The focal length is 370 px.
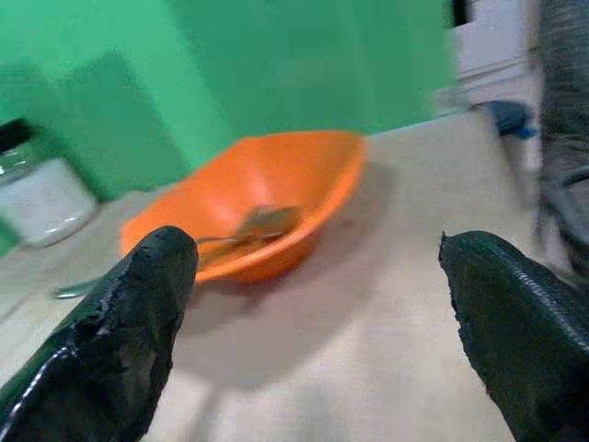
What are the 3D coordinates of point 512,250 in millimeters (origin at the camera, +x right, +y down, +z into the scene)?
(45, 7, 77)

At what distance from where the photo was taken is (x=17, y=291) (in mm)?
467

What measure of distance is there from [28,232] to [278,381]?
0.475 metres

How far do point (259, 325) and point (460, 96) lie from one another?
11.53 inches

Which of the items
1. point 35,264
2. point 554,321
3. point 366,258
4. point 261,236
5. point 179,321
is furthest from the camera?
point 35,264

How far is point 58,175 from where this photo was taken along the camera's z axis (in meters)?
0.527

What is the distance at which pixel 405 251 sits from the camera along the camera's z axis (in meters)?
0.247

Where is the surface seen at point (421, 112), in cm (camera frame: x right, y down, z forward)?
(13.1, -10.7, 38.1)

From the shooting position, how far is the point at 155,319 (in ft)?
0.247

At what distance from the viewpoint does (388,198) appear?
11.79 inches

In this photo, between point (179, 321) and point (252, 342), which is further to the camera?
point (252, 342)

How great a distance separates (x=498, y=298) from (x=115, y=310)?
0.239 feet

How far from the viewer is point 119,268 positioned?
74 mm

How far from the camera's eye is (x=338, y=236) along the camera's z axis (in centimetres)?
28.8

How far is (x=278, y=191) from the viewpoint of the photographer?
352 mm

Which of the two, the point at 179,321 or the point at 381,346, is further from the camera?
the point at 381,346

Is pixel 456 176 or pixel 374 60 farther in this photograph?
pixel 374 60

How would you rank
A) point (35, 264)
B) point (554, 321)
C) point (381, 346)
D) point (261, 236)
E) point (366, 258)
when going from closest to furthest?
point (554, 321) → point (381, 346) → point (366, 258) → point (261, 236) → point (35, 264)

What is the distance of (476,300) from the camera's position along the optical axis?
3.29 inches

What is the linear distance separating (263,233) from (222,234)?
4.6cm

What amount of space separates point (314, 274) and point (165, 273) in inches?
7.57

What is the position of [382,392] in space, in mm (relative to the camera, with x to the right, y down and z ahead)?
(43, 86, 182)

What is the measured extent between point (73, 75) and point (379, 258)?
0.453 metres
